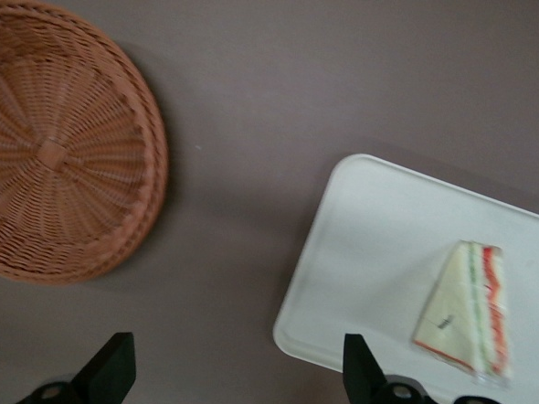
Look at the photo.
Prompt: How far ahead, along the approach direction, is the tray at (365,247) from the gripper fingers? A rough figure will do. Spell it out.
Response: Two hundred fifty-eight millimetres

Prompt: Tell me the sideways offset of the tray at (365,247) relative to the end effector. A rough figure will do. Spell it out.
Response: Right: one hundred thirty millimetres

